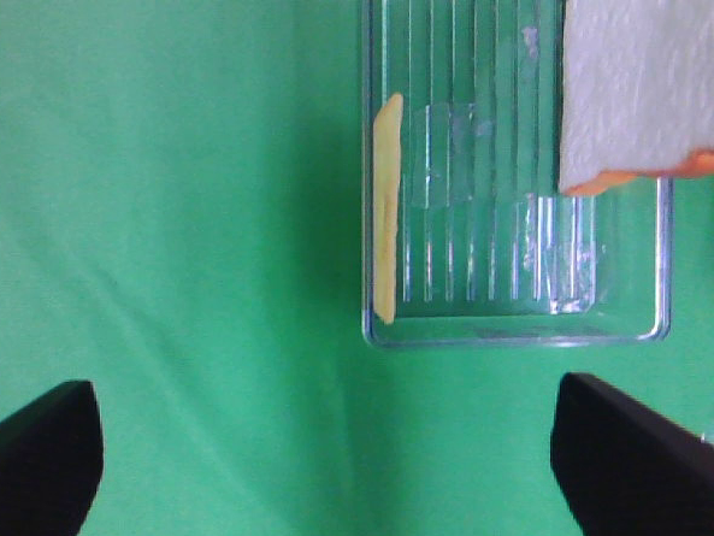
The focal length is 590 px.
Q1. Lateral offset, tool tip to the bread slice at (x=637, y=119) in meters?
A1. Right: 0.126 m

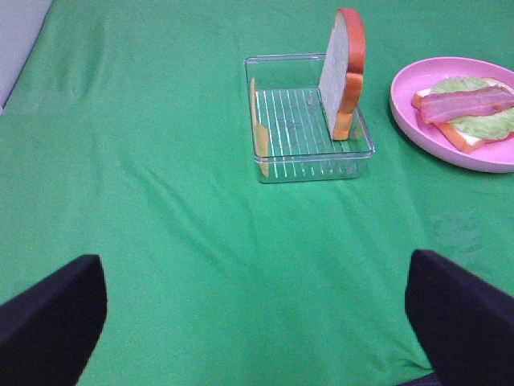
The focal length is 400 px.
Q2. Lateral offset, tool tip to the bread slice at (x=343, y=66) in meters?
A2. Right: 0.103 m

